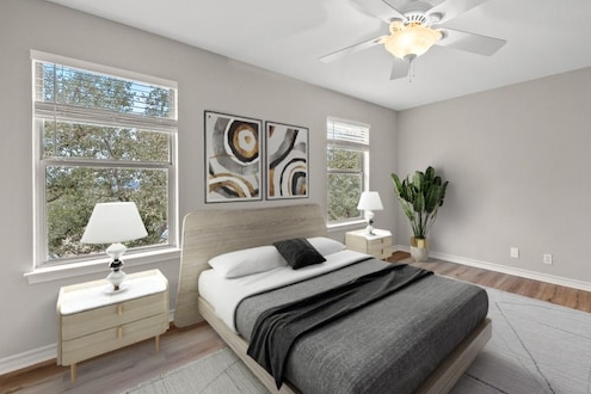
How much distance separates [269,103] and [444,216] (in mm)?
3365

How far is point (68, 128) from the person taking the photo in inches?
91.9

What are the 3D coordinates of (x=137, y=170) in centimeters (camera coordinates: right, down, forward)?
(-142, -25, 263)

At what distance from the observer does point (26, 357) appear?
2216 mm

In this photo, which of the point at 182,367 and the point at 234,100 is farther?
the point at 234,100

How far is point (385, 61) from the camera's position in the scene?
118 inches

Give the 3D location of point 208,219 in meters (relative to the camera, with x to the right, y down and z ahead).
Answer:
(-0.85, 0.21, 2.85)

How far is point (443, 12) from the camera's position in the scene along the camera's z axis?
173cm

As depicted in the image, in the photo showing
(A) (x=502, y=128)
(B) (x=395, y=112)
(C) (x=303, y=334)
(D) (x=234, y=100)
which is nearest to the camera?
(C) (x=303, y=334)

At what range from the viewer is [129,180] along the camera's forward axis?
2.60 m

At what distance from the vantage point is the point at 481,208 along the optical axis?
407 centimetres

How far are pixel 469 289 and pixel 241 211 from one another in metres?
2.21

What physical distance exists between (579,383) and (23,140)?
4193mm

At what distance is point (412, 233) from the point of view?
495 cm

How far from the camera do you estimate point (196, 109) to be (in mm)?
2851

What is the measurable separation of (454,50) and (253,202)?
270 cm

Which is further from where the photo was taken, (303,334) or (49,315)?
(49,315)

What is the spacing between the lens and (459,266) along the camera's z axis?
4.19m

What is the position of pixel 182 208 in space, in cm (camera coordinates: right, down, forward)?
(-110, 10, 282)

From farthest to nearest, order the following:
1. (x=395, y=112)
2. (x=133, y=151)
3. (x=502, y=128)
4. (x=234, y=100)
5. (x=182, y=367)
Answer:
(x=395, y=112) > (x=502, y=128) > (x=234, y=100) > (x=133, y=151) > (x=182, y=367)

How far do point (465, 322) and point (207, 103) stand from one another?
2.96 metres

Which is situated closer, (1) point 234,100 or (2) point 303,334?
(2) point 303,334

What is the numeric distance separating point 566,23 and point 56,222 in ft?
14.7
